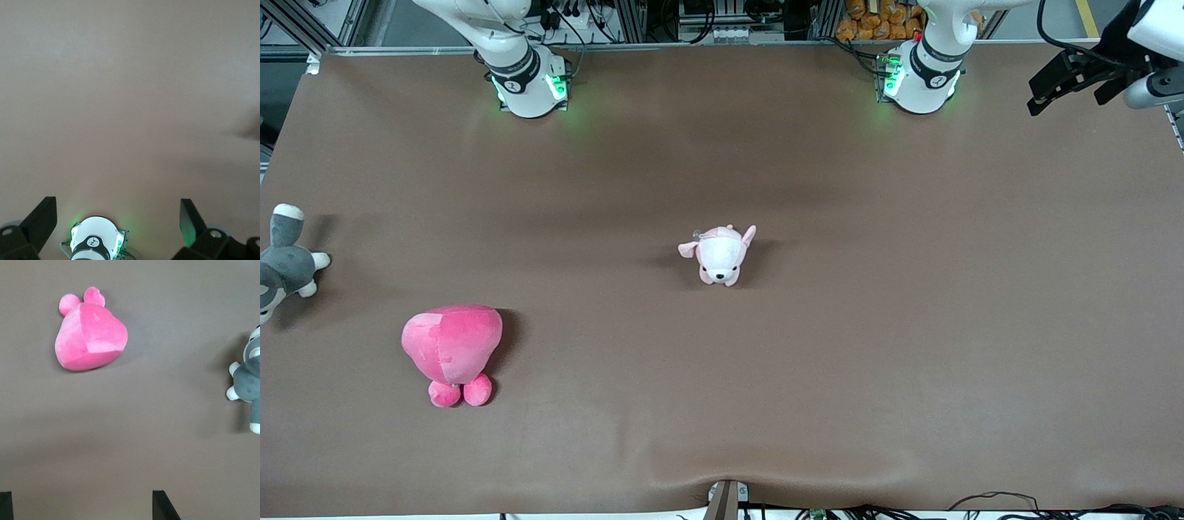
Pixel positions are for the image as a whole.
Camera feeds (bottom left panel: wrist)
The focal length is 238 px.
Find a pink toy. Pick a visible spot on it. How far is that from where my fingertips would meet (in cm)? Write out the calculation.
Where the fingertips would meet: at (82, 494), depth: about 16.4 cm
Pink toy: at (91, 337), depth: about 54.6 cm
Forward = object depth - fingertip depth = 54.6 - 16.4 = 38.2 cm
Right of the fingertips: about -0.4 cm
Down from the fingertips: about -22.4 cm
Distance = sqrt(forward^2 + right^2 + down^2) = sqrt(38.2^2 + (-0.4)^2 + (-22.4)^2) = 44.3 cm
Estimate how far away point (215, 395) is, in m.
0.708
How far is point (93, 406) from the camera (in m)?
0.721
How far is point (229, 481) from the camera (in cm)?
75.5
